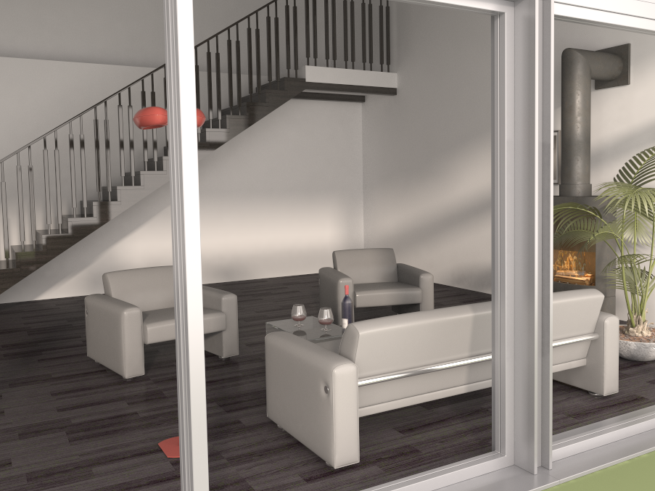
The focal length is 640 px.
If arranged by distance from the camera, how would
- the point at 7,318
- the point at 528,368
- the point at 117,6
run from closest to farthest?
the point at 528,368, the point at 7,318, the point at 117,6

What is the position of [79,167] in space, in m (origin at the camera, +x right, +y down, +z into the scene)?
(-3.19, -1.00, 8.33)

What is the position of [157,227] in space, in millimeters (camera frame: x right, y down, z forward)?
(-2333, -250, 8858)

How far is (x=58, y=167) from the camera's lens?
23.9 feet

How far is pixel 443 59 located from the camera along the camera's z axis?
8.41 metres

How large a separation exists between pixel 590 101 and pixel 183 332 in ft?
16.2

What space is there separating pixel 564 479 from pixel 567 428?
69 centimetres

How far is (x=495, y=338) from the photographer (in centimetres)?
311

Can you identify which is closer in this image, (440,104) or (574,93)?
(574,93)

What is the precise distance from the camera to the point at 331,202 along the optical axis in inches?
399

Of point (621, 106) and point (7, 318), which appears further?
point (7, 318)

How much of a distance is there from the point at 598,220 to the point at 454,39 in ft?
11.7

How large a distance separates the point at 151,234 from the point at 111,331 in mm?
4197

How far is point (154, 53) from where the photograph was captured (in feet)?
31.6

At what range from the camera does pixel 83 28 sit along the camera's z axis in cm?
914

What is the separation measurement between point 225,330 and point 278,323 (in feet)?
1.71

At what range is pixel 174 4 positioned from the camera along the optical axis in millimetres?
2137

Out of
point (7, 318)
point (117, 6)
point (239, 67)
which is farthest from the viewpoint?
point (117, 6)

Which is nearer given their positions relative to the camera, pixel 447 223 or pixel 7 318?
pixel 7 318

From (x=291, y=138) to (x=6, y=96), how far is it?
12.6 ft

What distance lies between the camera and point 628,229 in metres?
6.16

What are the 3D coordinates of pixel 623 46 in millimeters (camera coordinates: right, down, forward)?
(2831, -1900, 6033)

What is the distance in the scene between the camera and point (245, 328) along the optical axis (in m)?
6.31
